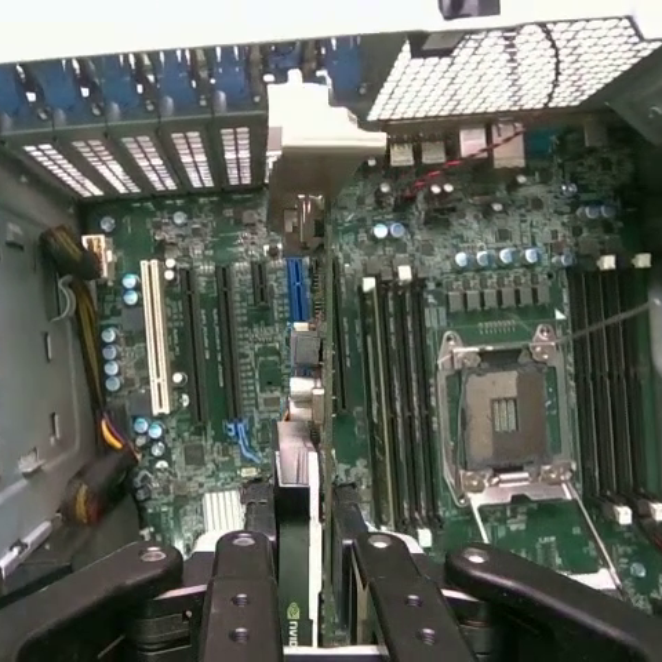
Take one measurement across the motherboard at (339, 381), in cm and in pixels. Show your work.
Real span ≈ 31.9 cm
Opposite edges: (106, 394), (649, 365)
Apparent span = sqrt((649 - 106)^2 + (394 - 365)^2) = 544 px
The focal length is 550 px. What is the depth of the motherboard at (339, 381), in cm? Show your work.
Distance = focal length * real span / apparent span = 550 * 31.9 / 544 = 32.3 cm
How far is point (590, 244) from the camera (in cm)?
31.3
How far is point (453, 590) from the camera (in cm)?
9.7
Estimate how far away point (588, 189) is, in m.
0.318
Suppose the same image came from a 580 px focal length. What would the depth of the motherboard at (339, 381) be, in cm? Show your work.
Distance = focal length * real span / apparent span = 580 * 31.9 / 544 = 34.0 cm
